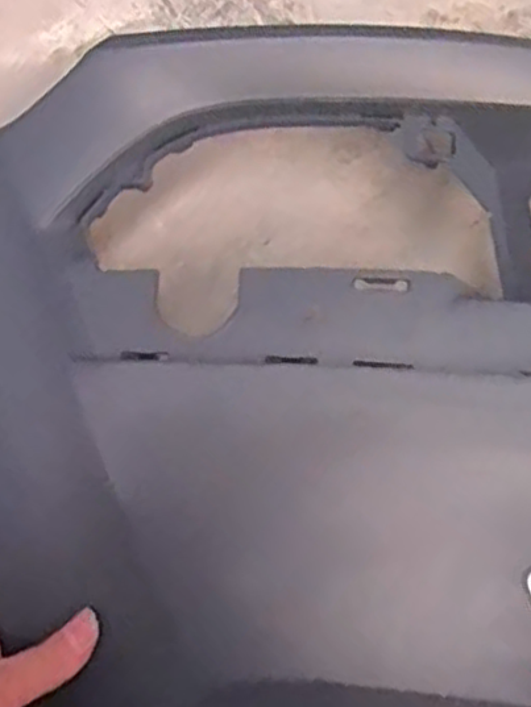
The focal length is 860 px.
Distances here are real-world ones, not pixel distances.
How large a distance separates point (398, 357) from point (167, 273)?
0.218 metres

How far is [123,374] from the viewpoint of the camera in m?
0.485

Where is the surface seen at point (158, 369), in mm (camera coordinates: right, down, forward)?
(-61, 7, 485)

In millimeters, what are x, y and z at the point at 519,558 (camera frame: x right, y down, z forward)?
(121, 96, 455)

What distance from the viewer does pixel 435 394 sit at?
47.0 cm

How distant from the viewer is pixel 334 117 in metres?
0.571

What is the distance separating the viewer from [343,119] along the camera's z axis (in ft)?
1.870

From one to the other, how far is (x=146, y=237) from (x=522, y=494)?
31.7 cm

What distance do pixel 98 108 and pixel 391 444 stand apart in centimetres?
28.4

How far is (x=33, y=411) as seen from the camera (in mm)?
488

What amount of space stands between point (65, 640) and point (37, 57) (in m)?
0.465

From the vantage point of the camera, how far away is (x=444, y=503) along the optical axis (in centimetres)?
46.2

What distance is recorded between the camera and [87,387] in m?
0.484

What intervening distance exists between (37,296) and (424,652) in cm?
28.0

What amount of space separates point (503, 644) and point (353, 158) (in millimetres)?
373

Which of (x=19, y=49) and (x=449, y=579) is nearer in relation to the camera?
(x=449, y=579)

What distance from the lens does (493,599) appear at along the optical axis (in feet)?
1.483

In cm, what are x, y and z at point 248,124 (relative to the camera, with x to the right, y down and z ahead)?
(-1.1, -15.7, 57.0)

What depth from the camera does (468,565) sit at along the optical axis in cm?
45.6
